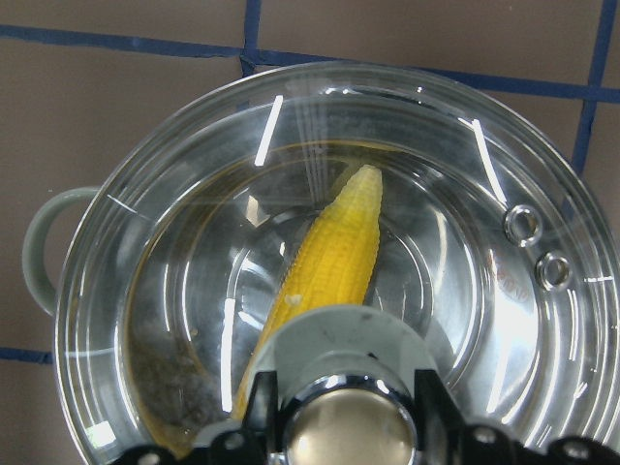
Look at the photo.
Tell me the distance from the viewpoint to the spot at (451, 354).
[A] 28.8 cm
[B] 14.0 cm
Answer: A
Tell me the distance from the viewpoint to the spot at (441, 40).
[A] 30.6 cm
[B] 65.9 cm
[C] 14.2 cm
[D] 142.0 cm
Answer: A
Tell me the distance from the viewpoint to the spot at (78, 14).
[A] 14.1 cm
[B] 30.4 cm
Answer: B
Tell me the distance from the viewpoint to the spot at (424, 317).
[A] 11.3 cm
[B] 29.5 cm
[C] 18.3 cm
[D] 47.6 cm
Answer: B
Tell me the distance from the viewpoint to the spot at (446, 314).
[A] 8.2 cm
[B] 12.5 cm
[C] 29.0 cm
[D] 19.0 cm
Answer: C
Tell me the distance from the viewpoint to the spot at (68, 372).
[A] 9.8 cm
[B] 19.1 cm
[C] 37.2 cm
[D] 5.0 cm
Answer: B
